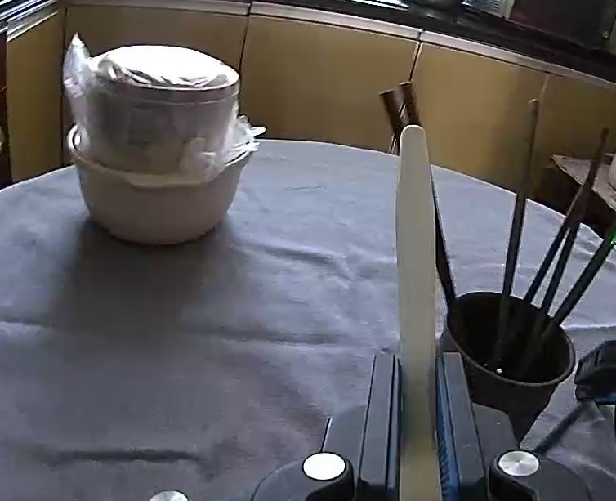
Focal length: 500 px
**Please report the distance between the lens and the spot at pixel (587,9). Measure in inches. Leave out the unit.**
51.7

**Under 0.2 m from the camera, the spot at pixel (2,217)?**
No

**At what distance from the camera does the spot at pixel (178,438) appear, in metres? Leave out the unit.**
0.293

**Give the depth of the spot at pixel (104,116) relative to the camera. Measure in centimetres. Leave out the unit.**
38.0

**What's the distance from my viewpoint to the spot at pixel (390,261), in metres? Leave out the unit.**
0.497

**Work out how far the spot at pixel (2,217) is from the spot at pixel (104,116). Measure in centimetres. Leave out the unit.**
17.6

